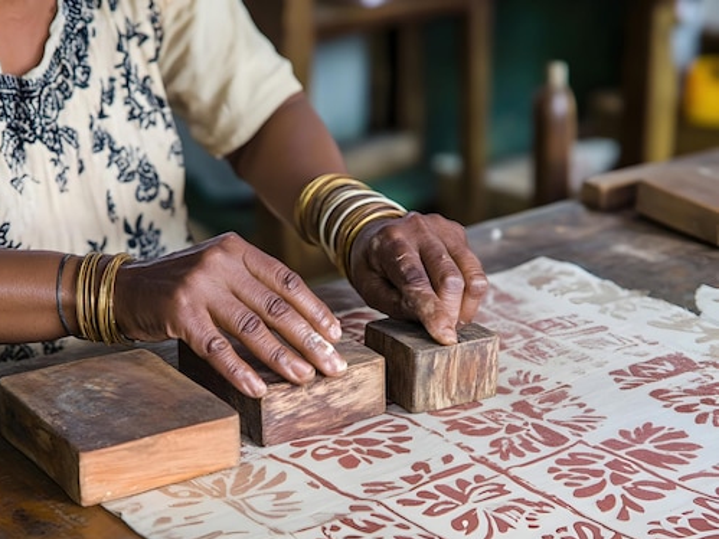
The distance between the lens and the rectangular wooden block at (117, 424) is one hundred forty-four centimetres.
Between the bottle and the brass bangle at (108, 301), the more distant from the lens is the bottle.
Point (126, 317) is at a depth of one hundred fifty-seven centimetres.
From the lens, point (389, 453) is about one hundred fifty centimetres away.
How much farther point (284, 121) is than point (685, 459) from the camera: forty-nine centimetres.
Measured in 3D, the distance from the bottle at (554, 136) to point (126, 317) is one hundred nine centimetres.
